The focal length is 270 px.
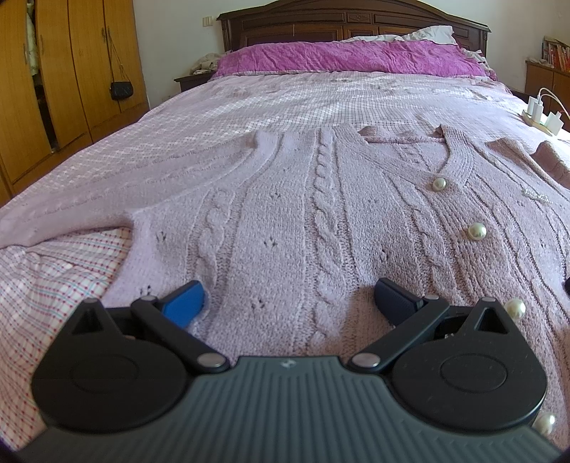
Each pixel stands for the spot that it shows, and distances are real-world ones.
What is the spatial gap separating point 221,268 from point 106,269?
3.40 inches

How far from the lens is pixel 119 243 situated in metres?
0.174

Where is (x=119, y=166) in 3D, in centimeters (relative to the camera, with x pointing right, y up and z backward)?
(-25.2, 7.8, -33.0)

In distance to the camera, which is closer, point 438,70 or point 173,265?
point 173,265

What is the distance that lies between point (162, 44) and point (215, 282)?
2.647 m

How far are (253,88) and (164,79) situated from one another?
5.761ft

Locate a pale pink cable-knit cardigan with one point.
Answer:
(320,221)

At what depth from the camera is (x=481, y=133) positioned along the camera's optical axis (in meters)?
0.370

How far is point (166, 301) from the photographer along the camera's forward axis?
99 millimetres

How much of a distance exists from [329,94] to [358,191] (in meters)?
0.537

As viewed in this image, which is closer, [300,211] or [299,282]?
[299,282]

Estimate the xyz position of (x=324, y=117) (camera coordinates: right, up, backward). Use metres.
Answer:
(0.064, 0.183, -0.450)

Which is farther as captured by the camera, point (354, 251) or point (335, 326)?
point (354, 251)

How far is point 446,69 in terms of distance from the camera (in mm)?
1172

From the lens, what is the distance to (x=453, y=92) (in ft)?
2.524

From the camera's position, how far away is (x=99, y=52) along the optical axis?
144.0 cm

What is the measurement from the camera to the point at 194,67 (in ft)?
6.235

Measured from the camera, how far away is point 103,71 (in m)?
1.557
